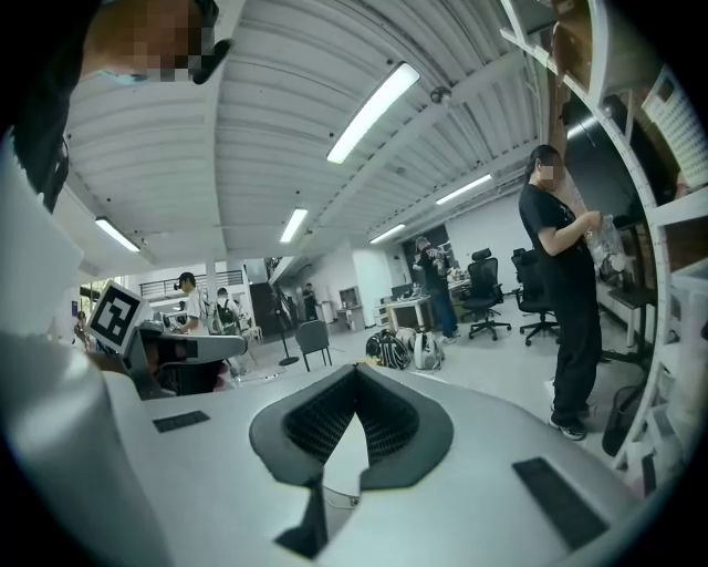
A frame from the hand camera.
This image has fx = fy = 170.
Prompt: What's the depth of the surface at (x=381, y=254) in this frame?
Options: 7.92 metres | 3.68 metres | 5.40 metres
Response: 5.40 metres

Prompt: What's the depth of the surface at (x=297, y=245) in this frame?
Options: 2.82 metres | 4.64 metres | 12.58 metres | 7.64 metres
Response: 4.64 metres

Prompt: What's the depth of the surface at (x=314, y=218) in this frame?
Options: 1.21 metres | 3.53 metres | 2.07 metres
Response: 3.53 metres

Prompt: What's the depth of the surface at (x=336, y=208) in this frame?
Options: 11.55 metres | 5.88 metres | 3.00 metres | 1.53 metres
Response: 3.00 metres

